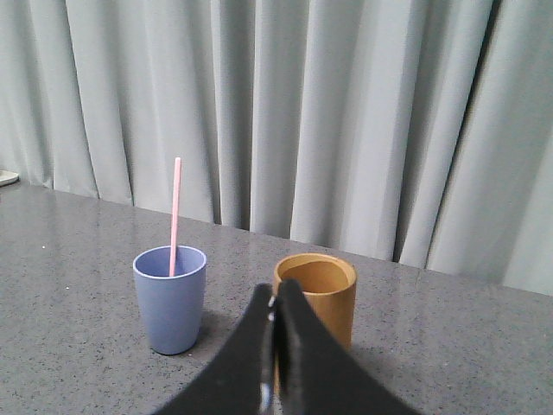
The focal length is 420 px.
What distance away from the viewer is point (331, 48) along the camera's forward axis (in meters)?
0.68

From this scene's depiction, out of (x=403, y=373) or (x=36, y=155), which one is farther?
(x=36, y=155)

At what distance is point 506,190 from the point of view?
0.65 metres

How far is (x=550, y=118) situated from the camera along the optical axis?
1.989 feet

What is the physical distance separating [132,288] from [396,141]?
45.2 centimetres

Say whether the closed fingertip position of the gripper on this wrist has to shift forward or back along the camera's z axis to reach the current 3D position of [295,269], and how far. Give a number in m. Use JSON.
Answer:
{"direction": "forward", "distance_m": 0.326}

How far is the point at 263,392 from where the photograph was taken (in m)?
0.07

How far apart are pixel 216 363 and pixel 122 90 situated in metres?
0.88

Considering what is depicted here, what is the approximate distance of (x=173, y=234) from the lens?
50.1 cm

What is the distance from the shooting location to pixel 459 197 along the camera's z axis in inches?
25.57

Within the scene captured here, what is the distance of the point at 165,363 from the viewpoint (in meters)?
0.47

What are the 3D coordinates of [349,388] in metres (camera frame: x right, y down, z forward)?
(0.012, 0.030, 0.067)

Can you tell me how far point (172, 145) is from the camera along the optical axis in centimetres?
83.1

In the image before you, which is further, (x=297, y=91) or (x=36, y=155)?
(x=36, y=155)

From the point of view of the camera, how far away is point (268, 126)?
0.77m

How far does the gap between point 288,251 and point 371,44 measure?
1.186ft

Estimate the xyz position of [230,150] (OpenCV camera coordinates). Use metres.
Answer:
(-0.082, -0.088, 0.801)

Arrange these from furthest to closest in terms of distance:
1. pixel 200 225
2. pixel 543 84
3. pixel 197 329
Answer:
pixel 200 225 > pixel 543 84 > pixel 197 329

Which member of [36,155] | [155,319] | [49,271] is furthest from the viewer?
[36,155]

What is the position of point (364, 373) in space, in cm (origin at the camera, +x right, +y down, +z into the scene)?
(1.5, 3.0, 7.2)

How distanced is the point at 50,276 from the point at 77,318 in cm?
13.3

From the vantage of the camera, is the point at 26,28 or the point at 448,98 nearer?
the point at 448,98

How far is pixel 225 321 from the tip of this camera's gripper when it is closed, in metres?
0.45

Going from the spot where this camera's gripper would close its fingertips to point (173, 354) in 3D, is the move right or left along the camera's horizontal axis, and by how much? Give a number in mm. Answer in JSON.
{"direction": "left", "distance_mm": 116}

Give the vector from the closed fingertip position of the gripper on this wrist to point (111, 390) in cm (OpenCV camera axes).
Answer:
(-16.5, 16.1, 31.3)

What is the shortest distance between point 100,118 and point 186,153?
0.20m

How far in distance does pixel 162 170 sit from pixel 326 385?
845 mm
